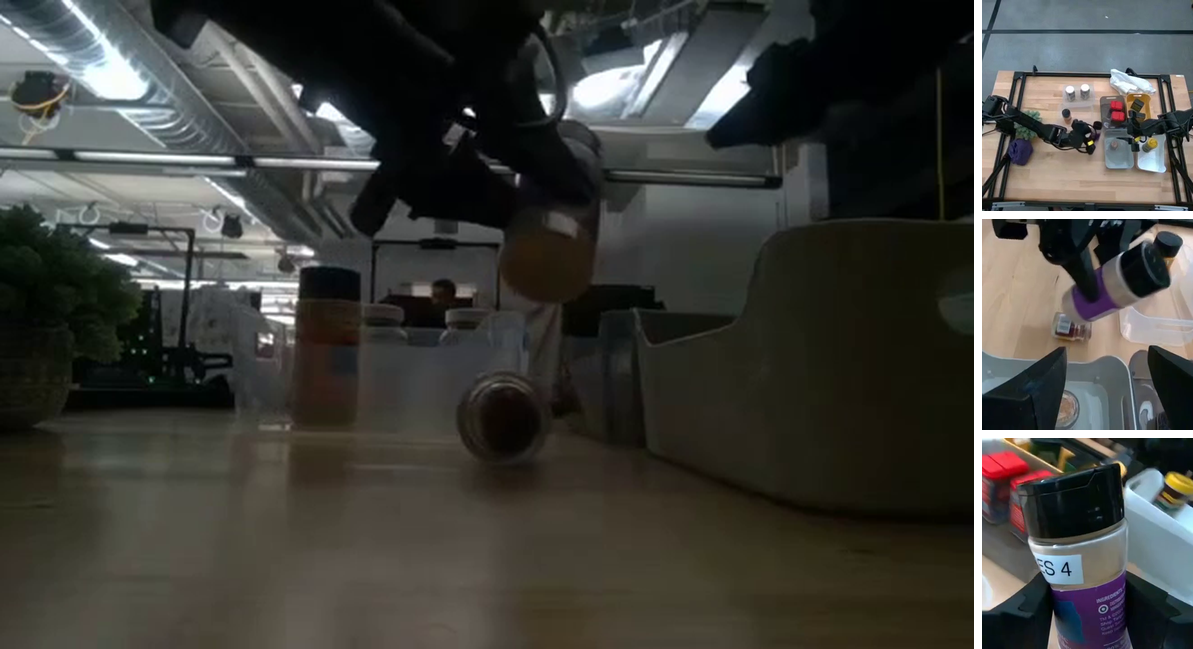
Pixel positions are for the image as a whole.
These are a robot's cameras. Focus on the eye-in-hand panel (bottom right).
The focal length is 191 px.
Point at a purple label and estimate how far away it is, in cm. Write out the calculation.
Pixel: (1090, 614)
Edge pixels: (1055, 615), (1124, 611)
Size in the image = sqrt((1124 - 1055)^2 + (615 - 611)^2) = 69 px
True size: about 3.0 cm
Depth = focal length * true size / size in the image = 191 * 3.0 / 69 = 8.3 cm
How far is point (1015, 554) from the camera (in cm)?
26.0
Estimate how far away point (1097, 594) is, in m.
0.074
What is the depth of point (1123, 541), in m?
0.072
